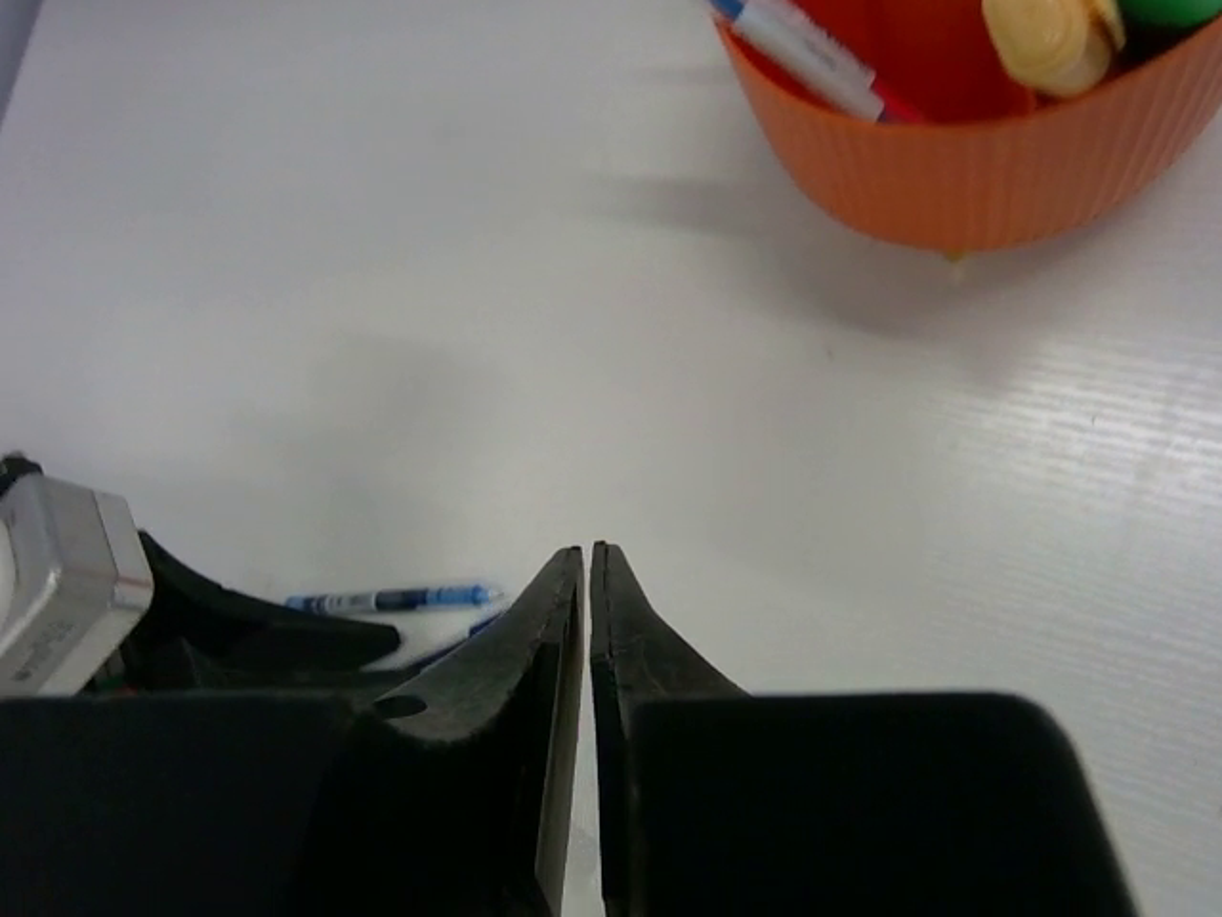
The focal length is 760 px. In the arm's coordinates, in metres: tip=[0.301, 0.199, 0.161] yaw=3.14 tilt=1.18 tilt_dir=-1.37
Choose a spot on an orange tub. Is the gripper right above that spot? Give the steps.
Orange tub: at (955, 182)
Where the gripper would land: (769, 604)
Gap right in the image ≈ 0.077 m
Gap up in the image ≈ 0.105 m
Image right, in the arm's axes = (cos(yaw), sin(yaw)) = (cos(3.14), sin(3.14)) = (-1.000, 0.002)
Image up, in the arm's axes = (-sin(yaw), cos(yaw)) = (-0.002, -1.000)
Move = gap right × image right + gap up × image up = 0.077 × (-1.000, 0.002) + 0.105 × (-0.002, -1.000) = (-0.077, -0.105) m
Goal = tip + move = (0.301, 0.199) + (-0.077, -0.105) = (0.224, 0.094) m
Distance to move = √((-0.077)² + (-0.105)²) = 0.130 m
Lined up (within 0.02 m)? 0.130 ≥ 0.02, so no
